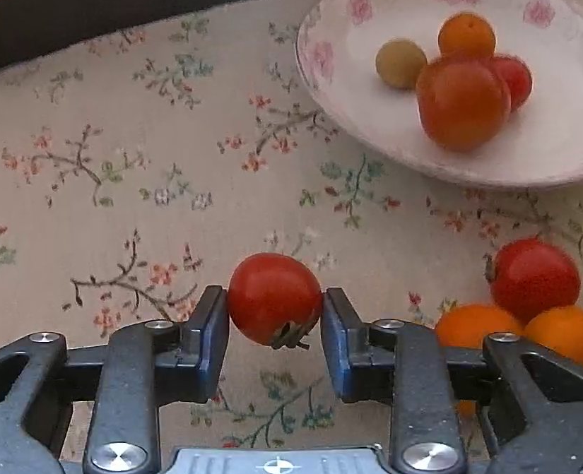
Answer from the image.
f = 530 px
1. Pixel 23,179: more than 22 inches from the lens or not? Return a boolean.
false
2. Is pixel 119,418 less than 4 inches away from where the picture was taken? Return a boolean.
true
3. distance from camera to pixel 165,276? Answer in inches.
approximately 8.2 inches
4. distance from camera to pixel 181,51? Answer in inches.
approximately 11.9 inches
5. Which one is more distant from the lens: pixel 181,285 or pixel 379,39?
pixel 379,39
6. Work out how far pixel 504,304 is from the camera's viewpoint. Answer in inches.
approximately 7.1 inches
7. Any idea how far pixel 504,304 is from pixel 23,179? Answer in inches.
approximately 9.0 inches
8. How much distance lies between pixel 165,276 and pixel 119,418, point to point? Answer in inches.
approximately 5.5 inches
